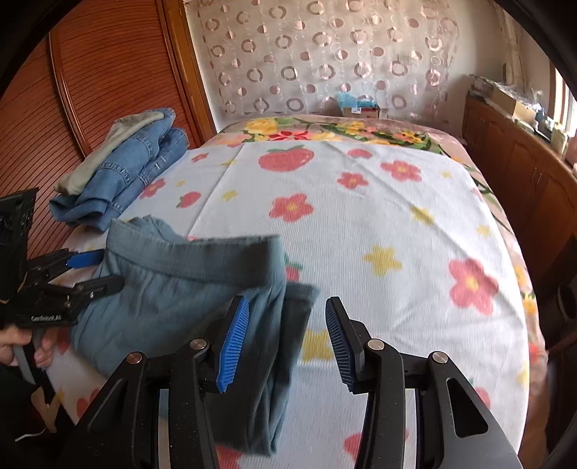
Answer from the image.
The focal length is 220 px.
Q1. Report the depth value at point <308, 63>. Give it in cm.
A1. 145.6 cm.

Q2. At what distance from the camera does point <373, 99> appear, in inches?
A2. It's 61.1 in away.

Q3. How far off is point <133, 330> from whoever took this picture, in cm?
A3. Its depth is about 15.0 cm.

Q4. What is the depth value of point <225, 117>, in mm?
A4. It's roughly 2016 mm from the lens.

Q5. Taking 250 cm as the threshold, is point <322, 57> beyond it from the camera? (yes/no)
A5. no

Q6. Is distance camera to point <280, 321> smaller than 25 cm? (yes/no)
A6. yes

